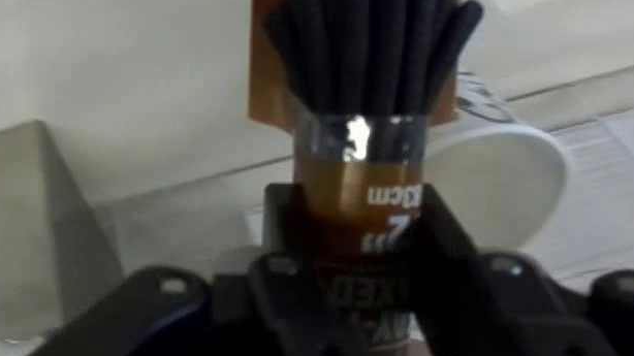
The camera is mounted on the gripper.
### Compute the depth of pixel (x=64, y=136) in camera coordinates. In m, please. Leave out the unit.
0.335

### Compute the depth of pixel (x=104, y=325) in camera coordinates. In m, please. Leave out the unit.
0.106

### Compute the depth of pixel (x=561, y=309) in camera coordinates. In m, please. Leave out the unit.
0.120

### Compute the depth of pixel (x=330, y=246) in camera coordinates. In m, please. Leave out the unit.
0.156

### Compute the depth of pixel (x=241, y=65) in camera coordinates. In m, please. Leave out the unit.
0.341

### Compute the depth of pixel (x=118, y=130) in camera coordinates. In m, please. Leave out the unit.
0.343

